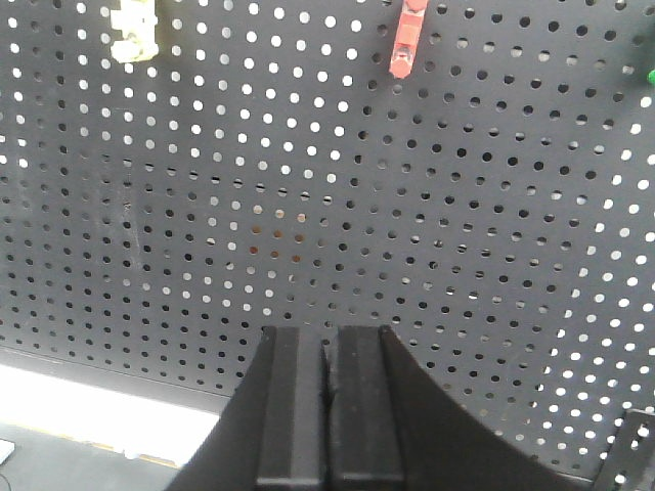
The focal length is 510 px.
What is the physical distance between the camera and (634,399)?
36.9 centimetres

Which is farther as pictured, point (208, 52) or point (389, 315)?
point (389, 315)

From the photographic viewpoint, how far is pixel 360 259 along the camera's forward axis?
359 millimetres

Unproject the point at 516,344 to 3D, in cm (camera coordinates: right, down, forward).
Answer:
(13.6, 8.3, 36.6)

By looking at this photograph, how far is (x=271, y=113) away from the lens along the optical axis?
1.082 feet

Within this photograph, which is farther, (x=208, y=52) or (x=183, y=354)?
(x=183, y=354)

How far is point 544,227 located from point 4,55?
0.38 meters

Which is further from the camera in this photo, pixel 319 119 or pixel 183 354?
pixel 183 354

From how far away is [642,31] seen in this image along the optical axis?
28.2 cm

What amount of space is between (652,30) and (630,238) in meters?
0.12

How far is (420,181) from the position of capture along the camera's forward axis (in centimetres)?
33.2

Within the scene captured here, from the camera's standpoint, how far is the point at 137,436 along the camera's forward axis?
1.367 feet

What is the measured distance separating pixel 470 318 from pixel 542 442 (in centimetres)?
12.4

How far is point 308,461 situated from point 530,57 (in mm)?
286

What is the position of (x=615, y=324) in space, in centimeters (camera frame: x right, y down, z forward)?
(19.7, 6.5, 35.0)

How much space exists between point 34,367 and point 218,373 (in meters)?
0.17

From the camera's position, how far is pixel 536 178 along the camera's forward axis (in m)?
0.32

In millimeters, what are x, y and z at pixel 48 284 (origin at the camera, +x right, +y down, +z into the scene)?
(-222, 44, 407)

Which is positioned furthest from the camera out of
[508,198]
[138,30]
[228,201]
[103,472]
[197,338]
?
[103,472]

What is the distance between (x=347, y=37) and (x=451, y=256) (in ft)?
0.52

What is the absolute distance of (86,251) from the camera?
1.278 feet

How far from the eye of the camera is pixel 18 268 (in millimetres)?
404

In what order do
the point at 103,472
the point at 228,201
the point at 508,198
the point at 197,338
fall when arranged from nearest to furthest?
the point at 508,198, the point at 228,201, the point at 197,338, the point at 103,472
